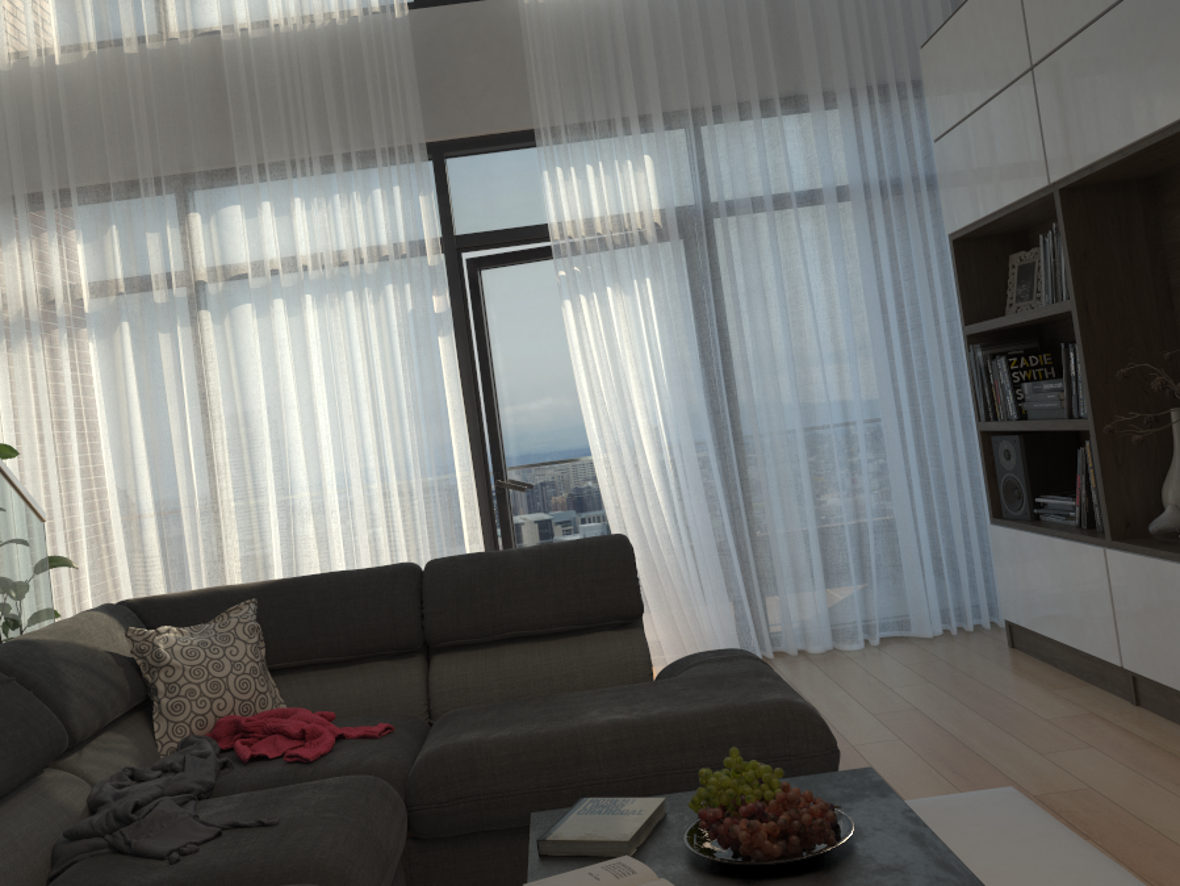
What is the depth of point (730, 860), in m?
2.011
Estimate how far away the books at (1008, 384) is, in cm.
458.4
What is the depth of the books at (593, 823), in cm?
218.9
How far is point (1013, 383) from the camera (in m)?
4.443
